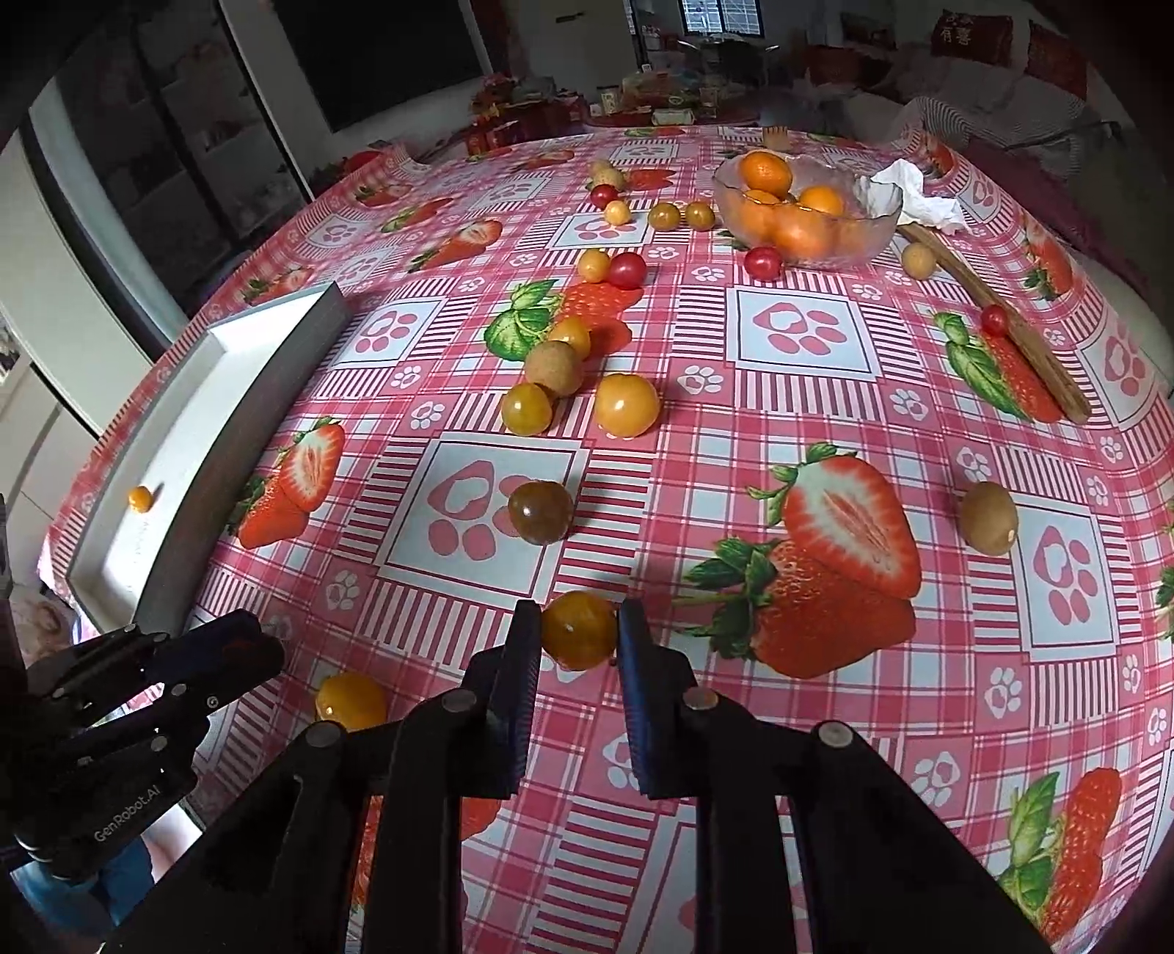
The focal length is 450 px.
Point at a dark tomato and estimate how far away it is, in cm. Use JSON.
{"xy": [541, 511], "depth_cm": 14.6}
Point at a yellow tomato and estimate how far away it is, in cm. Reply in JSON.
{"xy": [578, 630], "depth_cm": 11.1}
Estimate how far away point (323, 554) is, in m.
0.179
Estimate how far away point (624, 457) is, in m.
0.172
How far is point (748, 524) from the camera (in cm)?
14.6
